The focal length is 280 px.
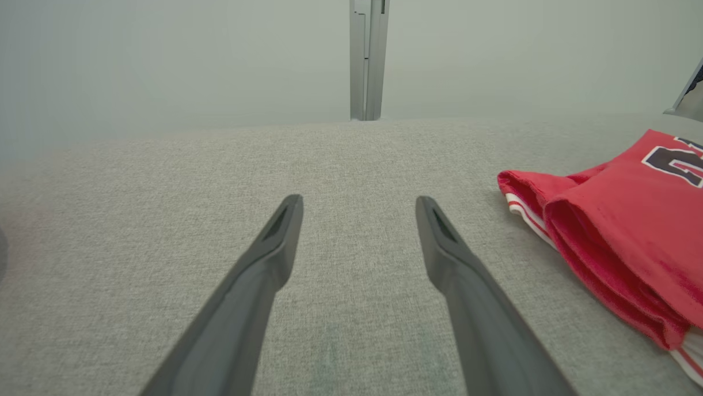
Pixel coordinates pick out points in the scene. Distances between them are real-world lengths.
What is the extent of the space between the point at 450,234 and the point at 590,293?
14.4cm

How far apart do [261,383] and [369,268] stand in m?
0.084

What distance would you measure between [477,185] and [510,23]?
0.583m

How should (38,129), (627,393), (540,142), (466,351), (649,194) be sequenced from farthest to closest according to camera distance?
(38,129) → (540,142) → (649,194) → (627,393) → (466,351)

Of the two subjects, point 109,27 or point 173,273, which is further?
point 109,27

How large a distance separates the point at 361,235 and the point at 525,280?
10.7 cm

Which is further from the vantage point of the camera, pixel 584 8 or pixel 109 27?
pixel 584 8

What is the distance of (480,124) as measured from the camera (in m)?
0.376

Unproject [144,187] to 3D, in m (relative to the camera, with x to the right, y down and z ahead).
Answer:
(-0.188, -0.009, 0.249)

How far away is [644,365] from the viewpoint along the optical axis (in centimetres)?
13.8

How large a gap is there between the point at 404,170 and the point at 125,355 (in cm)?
23.6

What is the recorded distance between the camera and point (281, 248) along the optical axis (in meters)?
0.081

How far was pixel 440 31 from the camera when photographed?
1.984 feet

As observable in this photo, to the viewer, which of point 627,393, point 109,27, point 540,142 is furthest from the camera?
point 109,27

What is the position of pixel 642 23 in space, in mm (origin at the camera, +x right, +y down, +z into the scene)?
(725, -434, 649)

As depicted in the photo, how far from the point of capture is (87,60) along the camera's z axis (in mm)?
531

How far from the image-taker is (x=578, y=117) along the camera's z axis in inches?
15.72

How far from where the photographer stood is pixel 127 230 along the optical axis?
8.12 inches

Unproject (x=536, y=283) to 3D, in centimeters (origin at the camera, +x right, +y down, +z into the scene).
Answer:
(11.4, 5.2, 17.3)

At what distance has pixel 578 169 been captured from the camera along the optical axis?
0.273 m

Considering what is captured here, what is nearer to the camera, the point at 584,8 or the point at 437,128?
the point at 437,128

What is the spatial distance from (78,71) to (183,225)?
0.617m

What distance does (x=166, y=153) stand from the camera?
30.4 cm
